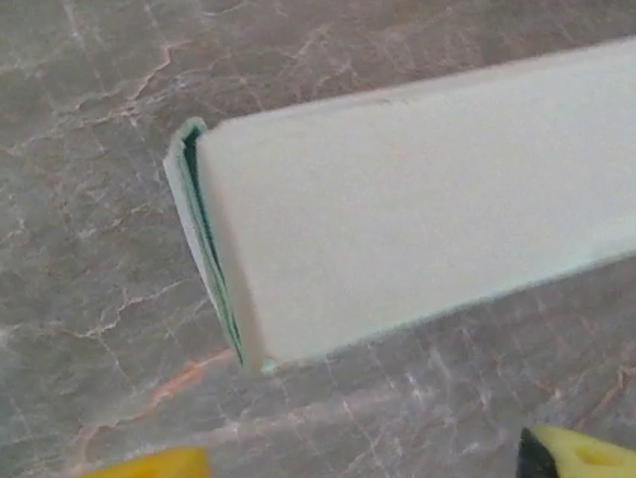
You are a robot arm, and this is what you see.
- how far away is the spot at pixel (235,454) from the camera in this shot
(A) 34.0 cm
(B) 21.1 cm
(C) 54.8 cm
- (B) 21.1 cm
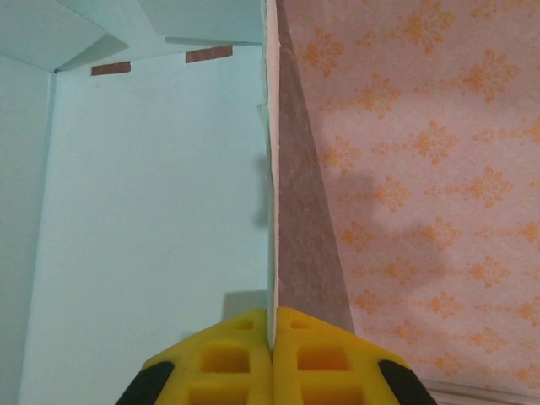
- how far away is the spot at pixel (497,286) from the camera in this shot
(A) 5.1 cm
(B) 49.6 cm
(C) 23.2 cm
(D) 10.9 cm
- (B) 49.6 cm
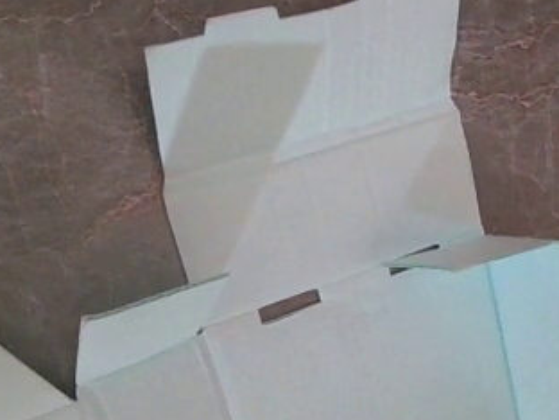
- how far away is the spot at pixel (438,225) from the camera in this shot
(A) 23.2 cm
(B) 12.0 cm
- (A) 23.2 cm
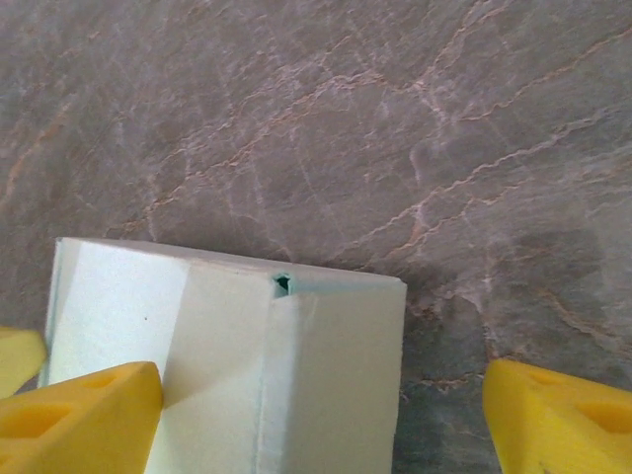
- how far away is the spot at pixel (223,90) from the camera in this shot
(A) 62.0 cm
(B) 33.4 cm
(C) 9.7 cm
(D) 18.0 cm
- (D) 18.0 cm
